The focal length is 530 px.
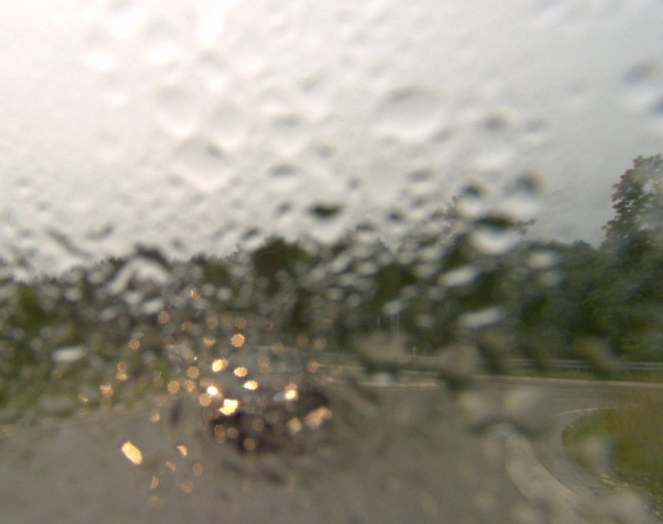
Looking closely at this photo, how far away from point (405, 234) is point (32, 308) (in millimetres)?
27168

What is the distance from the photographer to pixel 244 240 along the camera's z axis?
55.5m

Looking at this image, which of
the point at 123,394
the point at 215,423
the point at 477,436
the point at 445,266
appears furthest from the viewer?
the point at 445,266

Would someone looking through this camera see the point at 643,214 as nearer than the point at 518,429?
No

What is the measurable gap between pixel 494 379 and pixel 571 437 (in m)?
18.7

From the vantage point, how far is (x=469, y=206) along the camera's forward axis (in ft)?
143

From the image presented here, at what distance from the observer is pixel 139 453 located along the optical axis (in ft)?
22.9

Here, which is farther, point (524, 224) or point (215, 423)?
point (524, 224)

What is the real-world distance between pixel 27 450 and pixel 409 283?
3915 cm

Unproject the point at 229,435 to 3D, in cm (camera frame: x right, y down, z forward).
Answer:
(-170, 290, 864)

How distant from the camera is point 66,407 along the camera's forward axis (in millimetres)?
9781

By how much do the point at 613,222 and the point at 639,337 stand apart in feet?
26.6

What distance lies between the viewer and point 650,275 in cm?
3365

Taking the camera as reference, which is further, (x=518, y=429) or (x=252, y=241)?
(x=252, y=241)

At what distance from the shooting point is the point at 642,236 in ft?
117

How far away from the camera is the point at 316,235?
5156 cm

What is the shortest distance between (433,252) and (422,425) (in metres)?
31.2

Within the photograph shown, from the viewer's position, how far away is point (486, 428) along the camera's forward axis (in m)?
11.4

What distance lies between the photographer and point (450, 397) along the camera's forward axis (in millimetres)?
17480

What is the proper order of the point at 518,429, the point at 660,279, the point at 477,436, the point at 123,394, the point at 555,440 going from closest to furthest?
the point at 555,440 < the point at 477,436 < the point at 518,429 < the point at 123,394 < the point at 660,279

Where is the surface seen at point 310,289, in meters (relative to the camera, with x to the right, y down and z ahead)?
(-2.22, 2.37, 47.51)

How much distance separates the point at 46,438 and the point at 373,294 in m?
43.5

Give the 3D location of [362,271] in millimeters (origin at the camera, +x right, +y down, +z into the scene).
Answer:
(2106, 1031, 50475)
